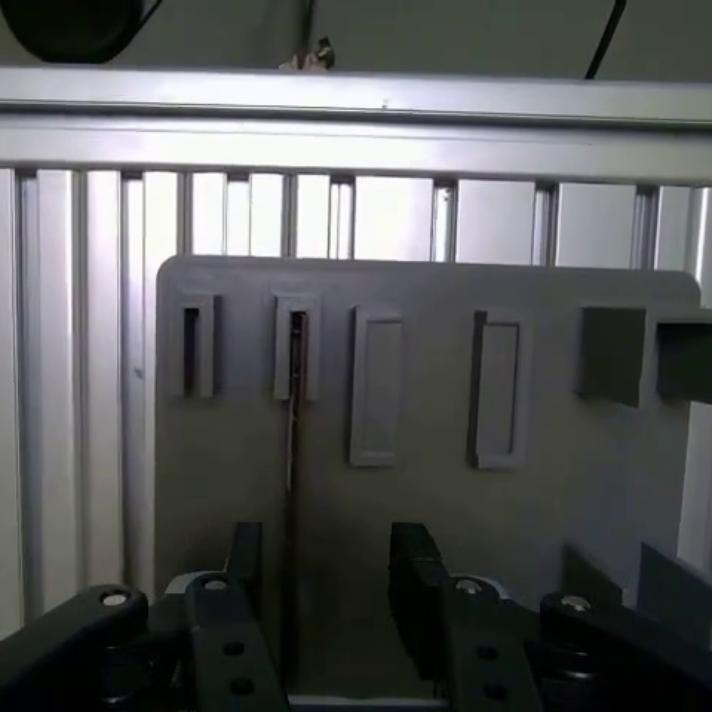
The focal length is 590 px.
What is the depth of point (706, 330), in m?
0.199
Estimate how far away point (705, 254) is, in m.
0.226
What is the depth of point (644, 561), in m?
0.228
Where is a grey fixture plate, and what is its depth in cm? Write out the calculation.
Position in the image: (586, 470)
Opposite edges: (157, 472), (682, 487)
Size in the image = sqrt((682 - 157)**2 + (487 - 472)**2) = 525 px
Real size ~ 20.5 cm
Distance from the camera = focal length * real size / size in the image = 590 * 20.5 / 525 = 23.0 cm
